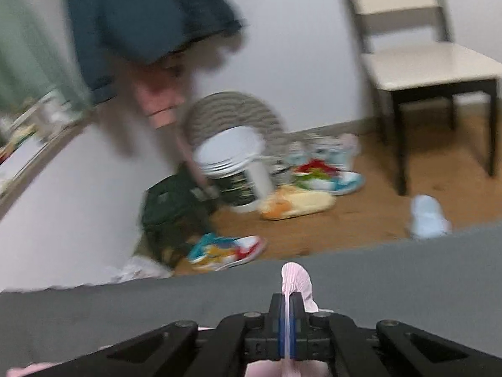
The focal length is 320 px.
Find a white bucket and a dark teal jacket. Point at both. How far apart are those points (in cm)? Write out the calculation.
White bucket: pixel (243, 182), depth ≈ 113.9 cm
Dark teal jacket: pixel (140, 1), depth ≈ 72.3 cm
Difference in the image plane ≈ 62.5 cm
Depth difference = 113.9 - 72.3 = 41.6 cm
Distance = √(difference in the image plane² + depth difference²) = √(62.5² + 41.6²) = 75.1 cm
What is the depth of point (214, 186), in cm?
118.2
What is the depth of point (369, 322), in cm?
25.3
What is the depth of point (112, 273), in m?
1.043
